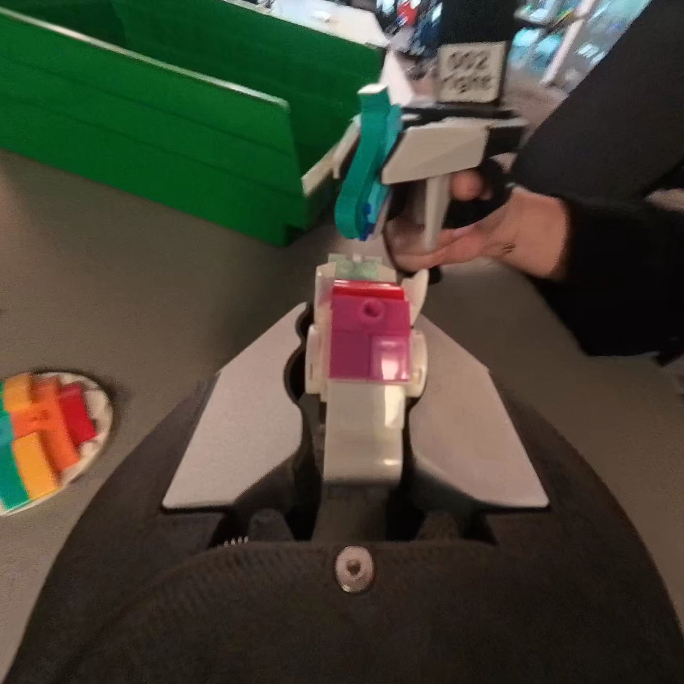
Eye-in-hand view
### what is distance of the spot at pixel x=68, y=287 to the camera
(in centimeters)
It's 21.1 centimeters away.

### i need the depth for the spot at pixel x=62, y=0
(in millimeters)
Its depth is about 306 millimeters.

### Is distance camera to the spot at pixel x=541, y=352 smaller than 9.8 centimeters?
nope

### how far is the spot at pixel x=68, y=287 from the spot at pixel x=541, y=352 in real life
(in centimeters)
Somewhere around 31.6 centimeters.

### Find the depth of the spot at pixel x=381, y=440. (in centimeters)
It's 6.8 centimeters away.

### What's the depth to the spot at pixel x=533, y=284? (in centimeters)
It's about 29.3 centimeters away.

